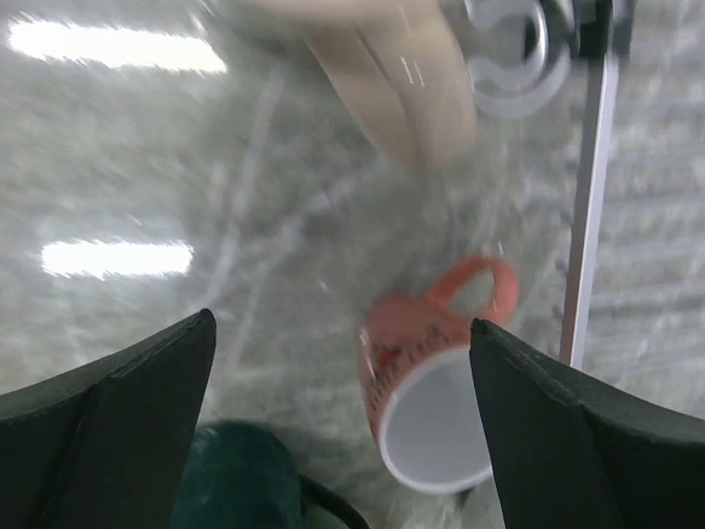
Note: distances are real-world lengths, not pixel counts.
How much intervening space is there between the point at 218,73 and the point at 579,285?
187 mm

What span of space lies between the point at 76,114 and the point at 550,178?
23.9 centimetres

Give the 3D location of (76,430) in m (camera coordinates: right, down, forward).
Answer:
(-0.046, 0.028, 0.079)

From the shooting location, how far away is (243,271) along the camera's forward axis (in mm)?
243

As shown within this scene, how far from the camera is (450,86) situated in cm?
11.0

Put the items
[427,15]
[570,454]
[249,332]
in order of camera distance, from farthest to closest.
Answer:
[249,332] → [427,15] → [570,454]

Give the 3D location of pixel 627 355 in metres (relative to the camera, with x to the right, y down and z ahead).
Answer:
(0.189, 0.062, 0.319)

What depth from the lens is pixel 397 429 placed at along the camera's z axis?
186 millimetres

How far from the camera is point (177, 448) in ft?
0.40

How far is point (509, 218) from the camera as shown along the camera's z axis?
0.27 m

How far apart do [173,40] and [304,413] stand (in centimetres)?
20.4

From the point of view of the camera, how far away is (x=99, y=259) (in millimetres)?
226

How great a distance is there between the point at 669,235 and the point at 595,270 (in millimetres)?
55

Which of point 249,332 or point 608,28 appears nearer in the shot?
point 608,28

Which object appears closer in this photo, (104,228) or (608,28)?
(608,28)

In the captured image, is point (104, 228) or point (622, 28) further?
point (104, 228)

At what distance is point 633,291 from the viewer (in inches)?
11.91

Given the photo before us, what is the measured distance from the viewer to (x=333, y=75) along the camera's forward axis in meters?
0.17

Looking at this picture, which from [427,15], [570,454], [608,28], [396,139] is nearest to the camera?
[570,454]

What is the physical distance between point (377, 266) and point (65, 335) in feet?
0.53

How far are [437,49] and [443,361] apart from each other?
0.12 meters

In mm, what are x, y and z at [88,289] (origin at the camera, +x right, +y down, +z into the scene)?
(-128, 12, 229)

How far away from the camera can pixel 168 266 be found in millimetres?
234
